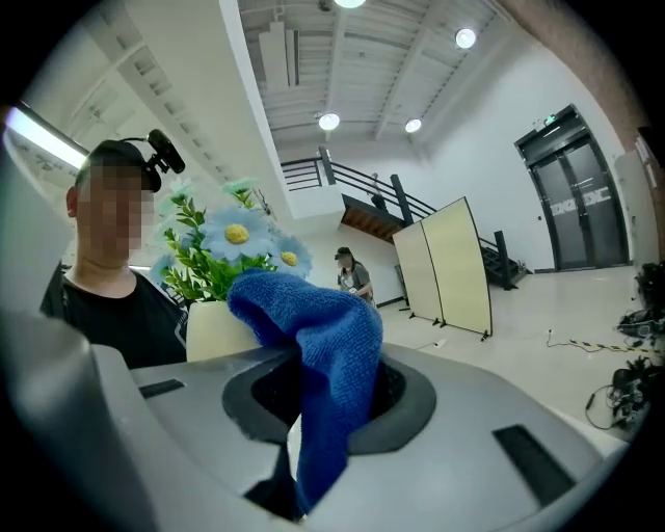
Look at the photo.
Query: Quick check: how far is point column 364, row 236 from point column 271, row 198?
A. 0.9 m
B. 0.5 m
C. 1.7 m
D. 3.1 m
Result: D
Query: How far is point column 260, row 134 from me, looking through this camera?
A. 1.6 m
B. 0.7 m
C. 1.0 m
Result: C
Query: distance point column 229, row 144 and point column 200, row 196
A. 5.1 m
B. 2.8 m
C. 1.5 m
D. 9.5 m
Result: C
Query: Could you work out the distance between point column 260, row 134 and point column 476, row 264?
A. 1.7 m
B. 2.7 m
C. 1.1 m
D. 0.7 m
Result: B
